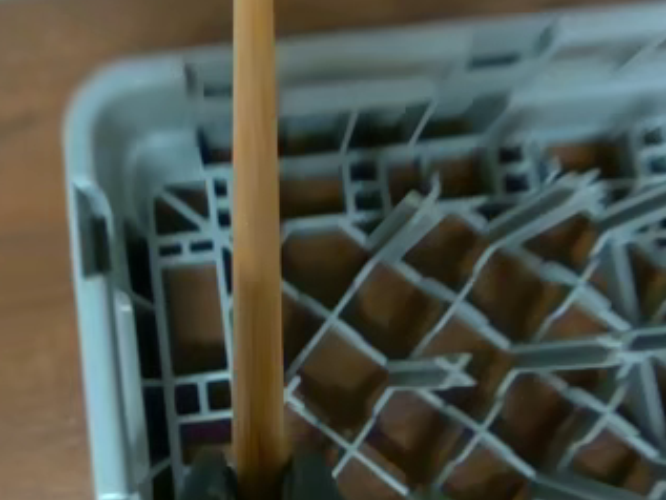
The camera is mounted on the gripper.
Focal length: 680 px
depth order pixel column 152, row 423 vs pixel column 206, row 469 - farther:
Pixel column 152, row 423.
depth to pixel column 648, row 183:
0.313 m.
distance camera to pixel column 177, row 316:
0.288 m.
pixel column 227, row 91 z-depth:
0.237 m.
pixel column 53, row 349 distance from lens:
0.288 m.
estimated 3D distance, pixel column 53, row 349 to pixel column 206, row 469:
0.227 m.
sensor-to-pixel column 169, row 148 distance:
0.262 m.
